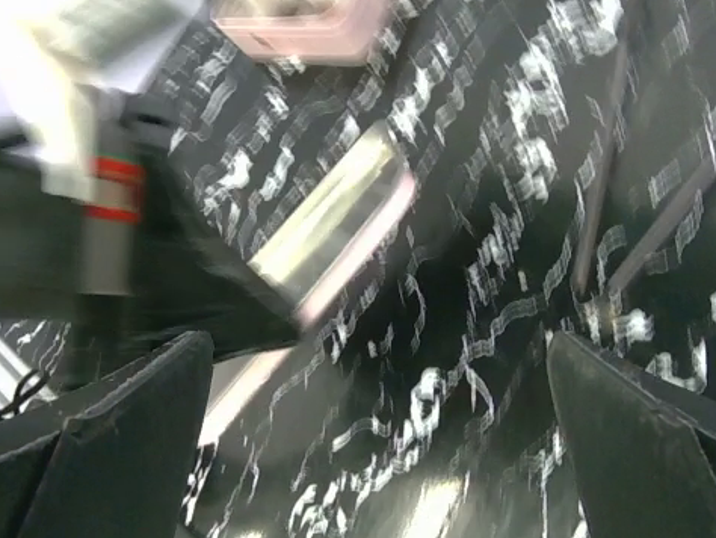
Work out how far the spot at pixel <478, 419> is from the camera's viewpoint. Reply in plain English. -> It's 40.2 cm away.
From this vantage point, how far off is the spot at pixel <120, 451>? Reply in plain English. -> Close to 10.0 cm.
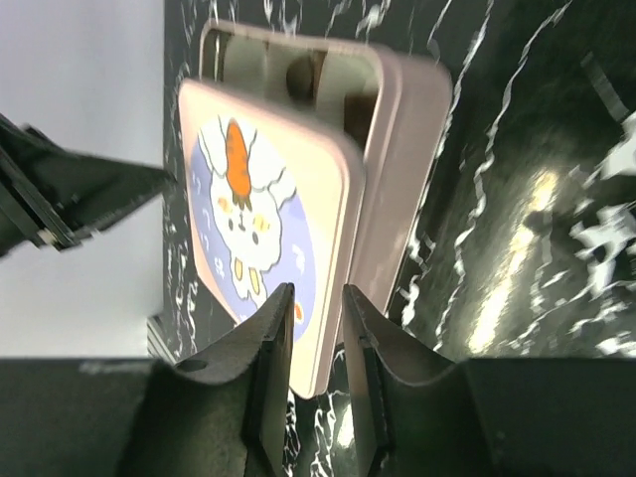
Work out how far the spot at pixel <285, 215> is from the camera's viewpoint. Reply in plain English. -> It's 22.5 cm away.
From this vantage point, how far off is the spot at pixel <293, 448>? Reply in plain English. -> Close to 39.3 cm.
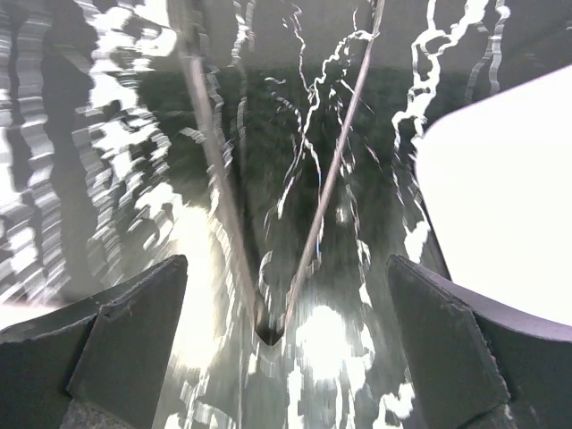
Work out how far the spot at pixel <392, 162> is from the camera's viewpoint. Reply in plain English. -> It's 25.0 cm away.
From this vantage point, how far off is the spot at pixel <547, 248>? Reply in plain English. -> Close to 24.5 cm.
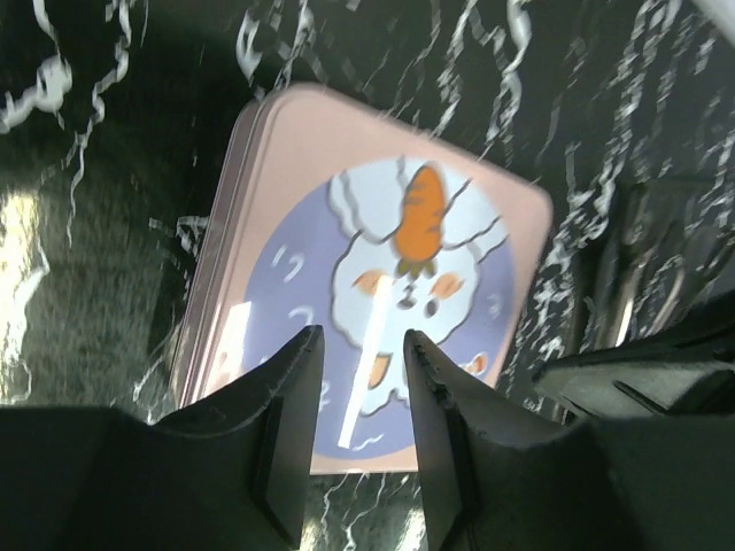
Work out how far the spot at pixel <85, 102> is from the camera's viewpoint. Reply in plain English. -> It's 19.9 cm away.
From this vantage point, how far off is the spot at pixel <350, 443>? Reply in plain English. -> Close to 23.8 cm.
